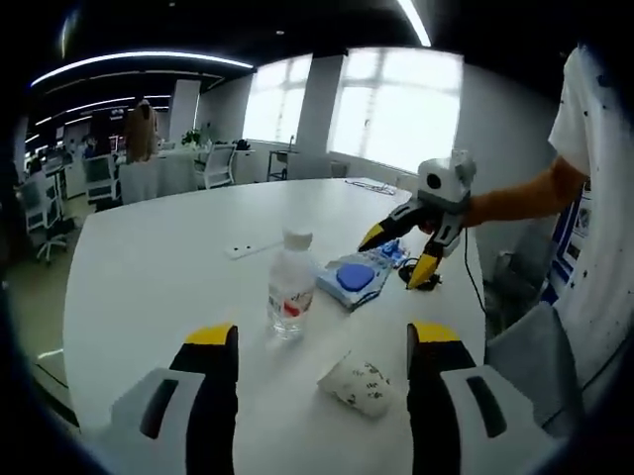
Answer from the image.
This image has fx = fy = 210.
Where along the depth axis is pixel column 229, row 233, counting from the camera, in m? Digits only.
0.56

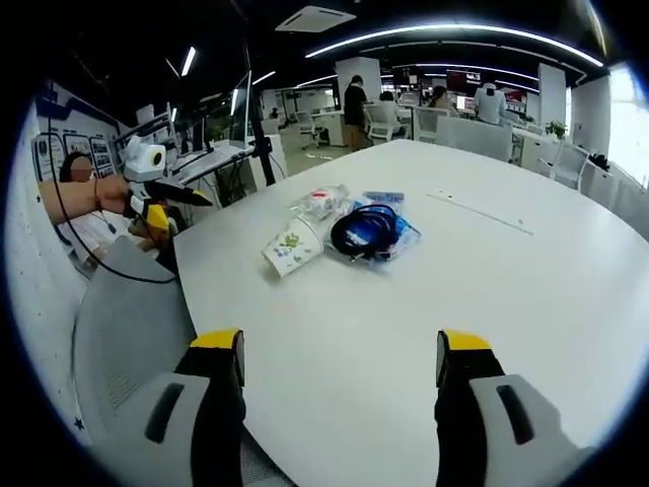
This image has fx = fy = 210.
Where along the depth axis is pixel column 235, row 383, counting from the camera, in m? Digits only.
0.07

